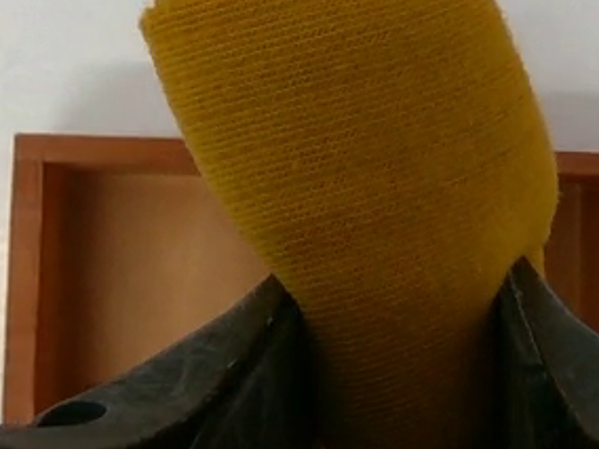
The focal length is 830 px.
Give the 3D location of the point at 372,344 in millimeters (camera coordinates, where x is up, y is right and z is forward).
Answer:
(-14, 9, 97)

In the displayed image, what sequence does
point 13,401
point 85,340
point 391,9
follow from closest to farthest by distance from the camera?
point 391,9, point 13,401, point 85,340

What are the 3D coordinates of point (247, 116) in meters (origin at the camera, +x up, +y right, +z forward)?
(0.013, -0.006, 0.102)

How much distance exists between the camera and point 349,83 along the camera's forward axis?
0.10 meters

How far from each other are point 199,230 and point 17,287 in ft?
0.21

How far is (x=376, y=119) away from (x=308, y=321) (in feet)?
0.09

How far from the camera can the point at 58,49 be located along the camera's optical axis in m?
0.25

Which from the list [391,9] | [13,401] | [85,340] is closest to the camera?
[391,9]

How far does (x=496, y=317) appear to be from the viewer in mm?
114

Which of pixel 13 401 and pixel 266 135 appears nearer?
pixel 266 135

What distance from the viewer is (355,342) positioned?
9.8 cm

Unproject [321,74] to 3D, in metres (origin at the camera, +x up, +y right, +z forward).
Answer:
(0.018, 0.003, 0.099)

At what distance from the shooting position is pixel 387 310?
0.353ft

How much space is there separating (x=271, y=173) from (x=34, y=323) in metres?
0.12

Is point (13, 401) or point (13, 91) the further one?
point (13, 91)

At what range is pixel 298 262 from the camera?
0.352 ft

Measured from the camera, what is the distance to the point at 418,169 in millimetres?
103

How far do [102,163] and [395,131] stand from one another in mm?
127

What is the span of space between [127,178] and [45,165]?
4.9 centimetres

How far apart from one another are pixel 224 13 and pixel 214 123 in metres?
0.01

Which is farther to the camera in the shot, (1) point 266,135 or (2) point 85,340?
(2) point 85,340

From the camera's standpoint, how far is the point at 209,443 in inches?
1.66

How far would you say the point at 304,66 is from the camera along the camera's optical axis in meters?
0.10
